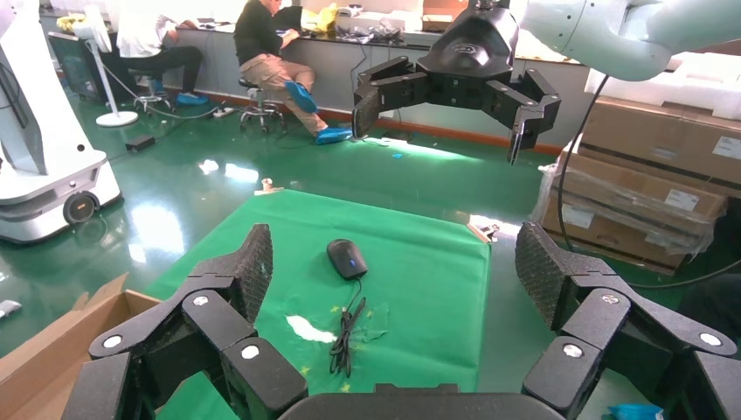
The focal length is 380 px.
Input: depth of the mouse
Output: 0.721 m
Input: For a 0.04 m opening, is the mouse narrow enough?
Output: no
